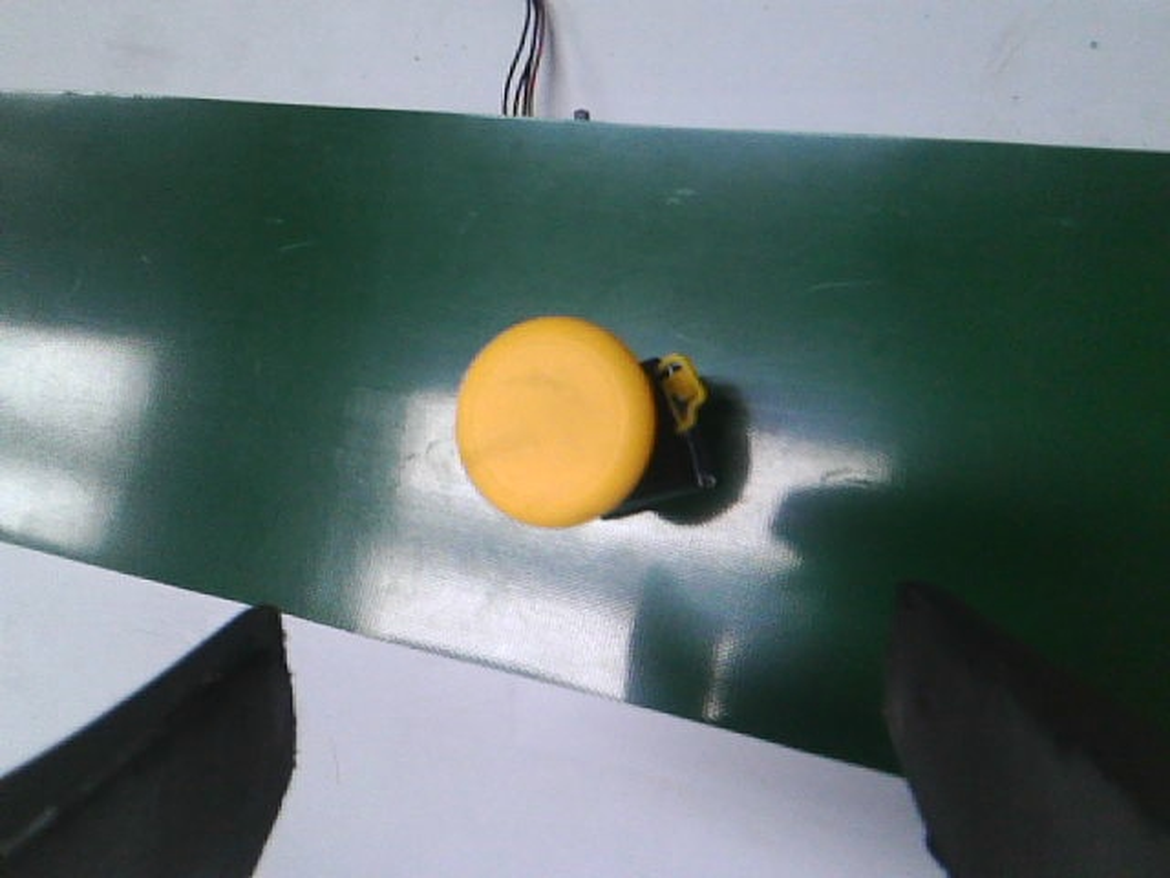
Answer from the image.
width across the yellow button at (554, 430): 37mm
